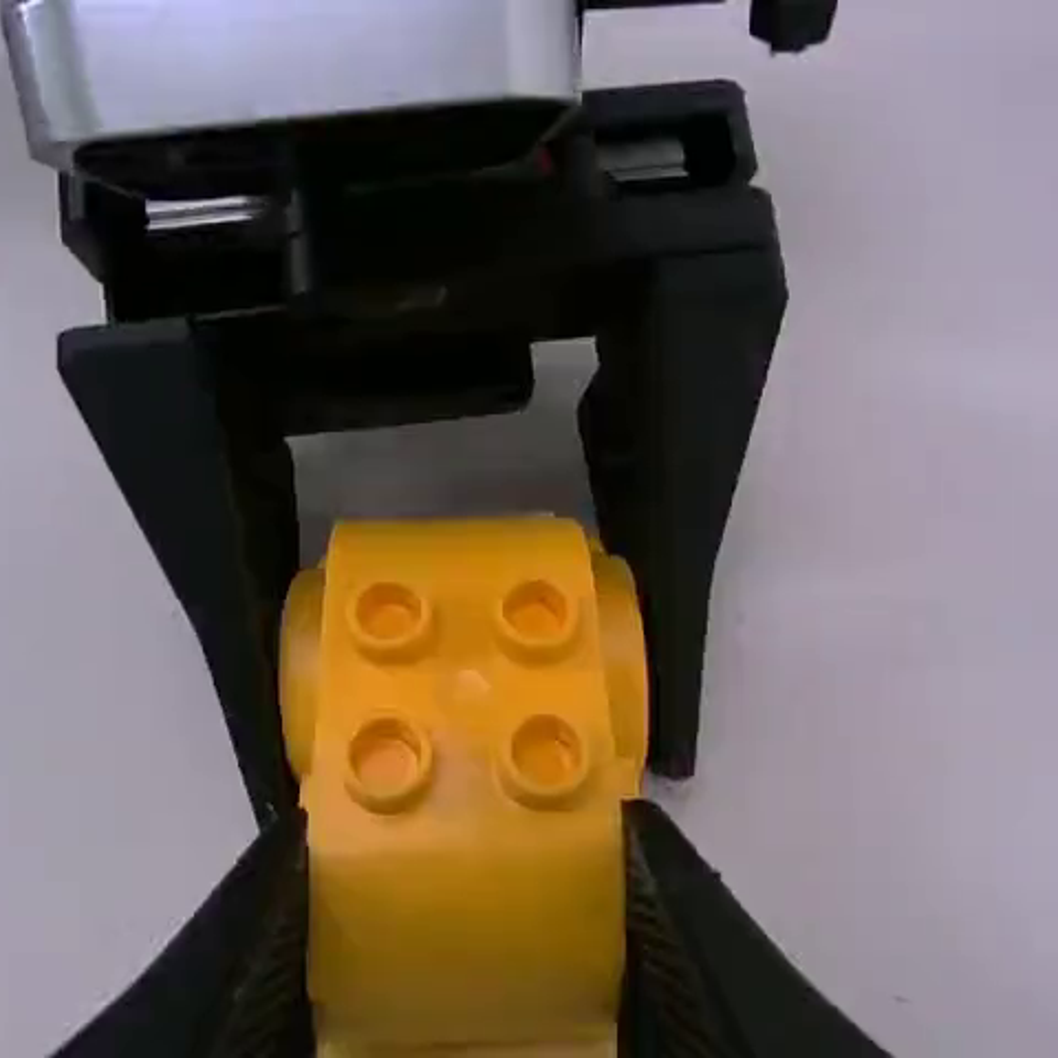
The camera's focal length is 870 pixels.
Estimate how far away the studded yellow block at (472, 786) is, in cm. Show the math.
Physical size ≈ 3.8 cm
Opposite edges: (303, 788), (638, 785)
Size in the image = √((638 − 303)² + (788 − 785)²) = 335 px
Depth = focal length × physical size ÷ size in the image = 870 × 3.8 ÷ 335 = 9.9 cm
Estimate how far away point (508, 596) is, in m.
0.097
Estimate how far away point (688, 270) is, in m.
0.112
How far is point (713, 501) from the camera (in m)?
0.122
